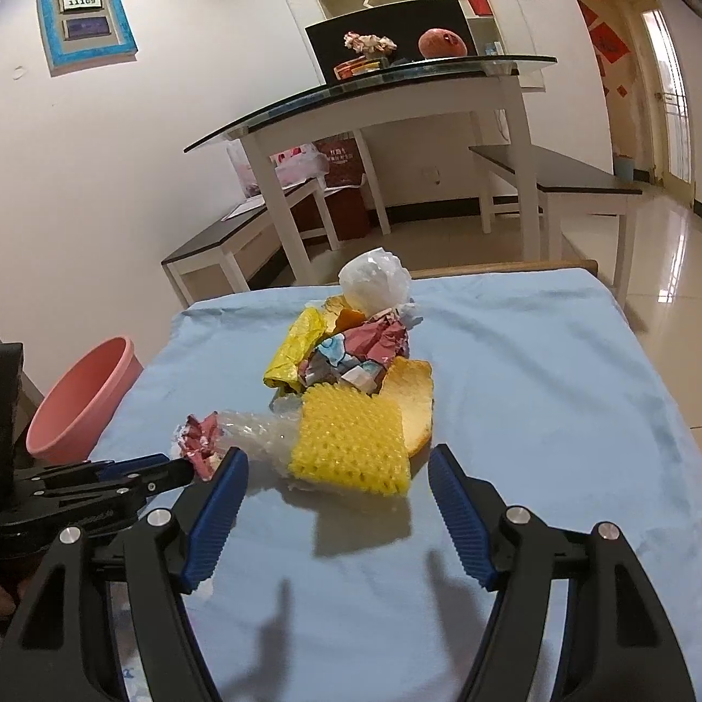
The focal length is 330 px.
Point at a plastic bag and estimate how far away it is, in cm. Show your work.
Position in the image: (373, 281)
Endpoints: (343, 293), (406, 269)
Span in the image = sqrt((406 - 343)^2 + (293 - 269)^2) = 67 px
Actual span: about 5.7 cm
Depth = focal length * actual span / span in the image = 330 * 5.7 / 67 = 28.1 cm
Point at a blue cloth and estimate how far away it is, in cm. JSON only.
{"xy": [335, 600], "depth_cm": 13.5}
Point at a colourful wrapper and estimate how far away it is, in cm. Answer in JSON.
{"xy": [308, 330], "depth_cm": 28.6}
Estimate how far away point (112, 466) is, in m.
0.19
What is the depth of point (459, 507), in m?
0.09
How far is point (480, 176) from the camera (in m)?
1.29
